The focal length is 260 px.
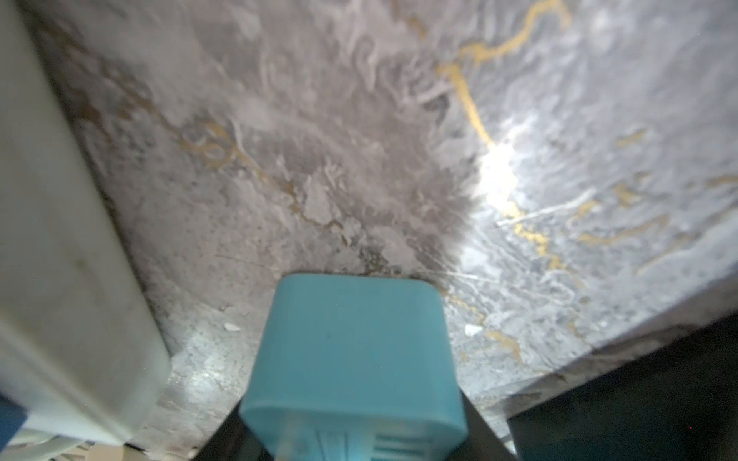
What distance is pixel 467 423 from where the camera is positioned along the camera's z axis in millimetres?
62

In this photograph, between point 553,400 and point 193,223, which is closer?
point 193,223

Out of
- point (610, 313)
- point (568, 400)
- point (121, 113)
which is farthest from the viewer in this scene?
point (568, 400)

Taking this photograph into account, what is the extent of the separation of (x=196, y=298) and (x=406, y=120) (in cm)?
8.4

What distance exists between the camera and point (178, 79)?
45mm

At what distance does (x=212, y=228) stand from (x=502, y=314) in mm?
85

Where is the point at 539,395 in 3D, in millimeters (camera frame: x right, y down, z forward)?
(77, 65, 108)

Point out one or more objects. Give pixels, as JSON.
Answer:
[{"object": "teal socket strip", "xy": [351, 350]}]

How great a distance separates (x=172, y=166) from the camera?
0.056m

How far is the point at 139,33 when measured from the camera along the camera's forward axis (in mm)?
41

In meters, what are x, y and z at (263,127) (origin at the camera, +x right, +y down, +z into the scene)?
(-0.017, -0.018, 0.049)

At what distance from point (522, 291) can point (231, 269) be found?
82mm

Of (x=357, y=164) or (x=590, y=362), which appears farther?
(x=590, y=362)

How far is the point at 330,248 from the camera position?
67 mm

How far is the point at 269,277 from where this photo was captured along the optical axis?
7.6 centimetres

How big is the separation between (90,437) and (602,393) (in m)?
0.186

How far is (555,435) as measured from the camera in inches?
4.07

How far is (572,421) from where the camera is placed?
0.099 m
